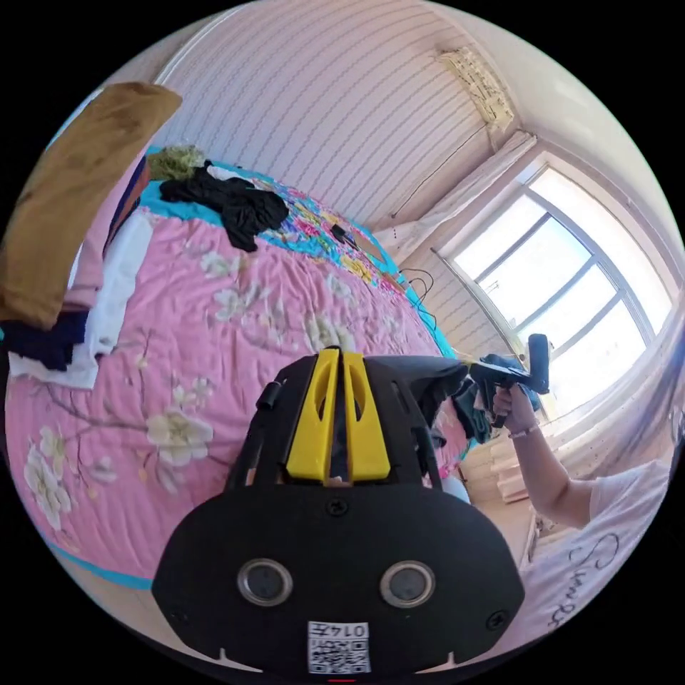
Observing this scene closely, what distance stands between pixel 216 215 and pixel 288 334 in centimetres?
54.2

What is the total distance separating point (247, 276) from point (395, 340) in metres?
0.59

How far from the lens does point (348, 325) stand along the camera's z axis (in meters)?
0.65

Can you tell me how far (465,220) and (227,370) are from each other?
238.1 centimetres

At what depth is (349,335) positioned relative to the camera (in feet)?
2.04

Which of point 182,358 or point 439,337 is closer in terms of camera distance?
point 182,358

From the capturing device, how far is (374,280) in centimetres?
109.2

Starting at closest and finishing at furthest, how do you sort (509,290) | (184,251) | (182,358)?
(182,358) < (184,251) < (509,290)

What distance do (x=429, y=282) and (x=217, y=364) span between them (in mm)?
2132

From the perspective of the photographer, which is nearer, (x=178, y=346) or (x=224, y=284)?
(x=178, y=346)

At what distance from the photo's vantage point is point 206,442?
0.778 feet

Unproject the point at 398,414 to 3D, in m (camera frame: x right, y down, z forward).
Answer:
(0.022, 0.027, 0.080)

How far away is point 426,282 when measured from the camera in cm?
200.0

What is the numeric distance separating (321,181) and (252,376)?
1.81 metres

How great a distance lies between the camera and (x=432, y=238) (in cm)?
190.6

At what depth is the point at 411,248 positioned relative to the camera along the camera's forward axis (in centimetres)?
198.9

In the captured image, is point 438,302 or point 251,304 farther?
point 438,302

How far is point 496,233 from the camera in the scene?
1.54 meters

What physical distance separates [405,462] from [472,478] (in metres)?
2.19

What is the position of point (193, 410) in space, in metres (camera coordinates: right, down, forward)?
(-0.233, 0.094, 0.246)

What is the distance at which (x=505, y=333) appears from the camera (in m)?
1.47

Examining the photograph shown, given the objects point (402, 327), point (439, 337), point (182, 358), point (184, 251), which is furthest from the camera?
point (439, 337)

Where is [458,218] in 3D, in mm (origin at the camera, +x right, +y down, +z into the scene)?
(1194, -1384, 1666)
